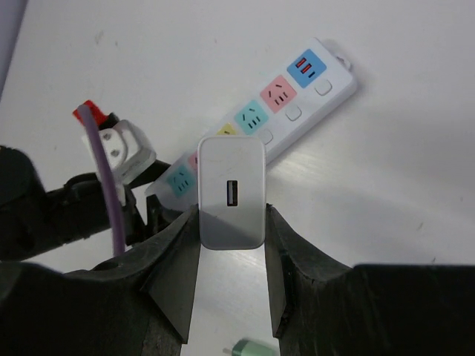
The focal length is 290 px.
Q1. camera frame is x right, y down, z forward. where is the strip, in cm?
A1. 5.4, -9.3, 33.9

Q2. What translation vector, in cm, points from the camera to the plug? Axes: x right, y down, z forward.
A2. -0.5, 0.4, 13.6

